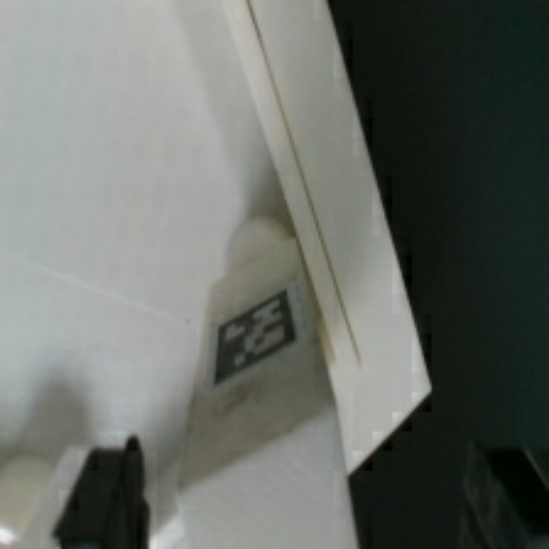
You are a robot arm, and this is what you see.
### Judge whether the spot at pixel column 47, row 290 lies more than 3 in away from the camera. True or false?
True.

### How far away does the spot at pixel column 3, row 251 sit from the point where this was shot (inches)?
6 in.

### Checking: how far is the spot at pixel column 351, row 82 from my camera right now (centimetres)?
15 cm.

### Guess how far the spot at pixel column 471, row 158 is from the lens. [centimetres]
16 cm.

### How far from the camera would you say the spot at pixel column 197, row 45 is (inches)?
6 in.

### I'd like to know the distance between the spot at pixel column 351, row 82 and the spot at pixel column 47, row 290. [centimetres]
13 cm.

